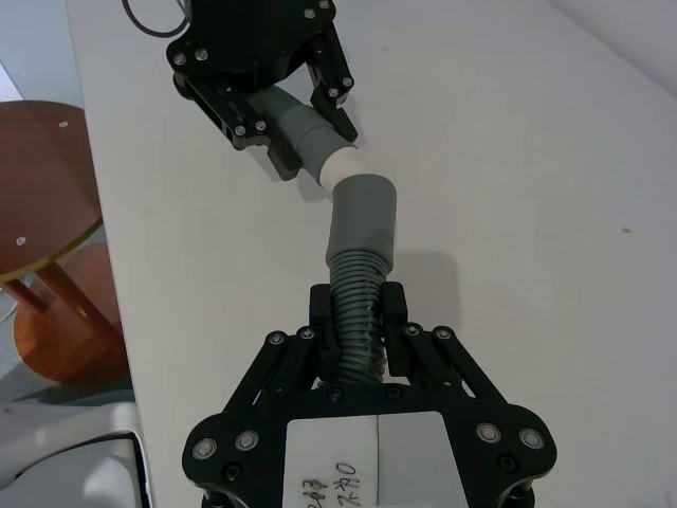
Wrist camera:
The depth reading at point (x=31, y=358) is 121 centimetres.
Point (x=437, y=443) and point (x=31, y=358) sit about 147 centimetres from each other.
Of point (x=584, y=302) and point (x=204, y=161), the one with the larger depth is point (x=204, y=161).
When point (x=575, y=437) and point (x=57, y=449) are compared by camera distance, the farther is point (x=57, y=449).
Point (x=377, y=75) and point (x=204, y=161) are 16 centimetres apart.
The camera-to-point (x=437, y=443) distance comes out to 10 centimetres.
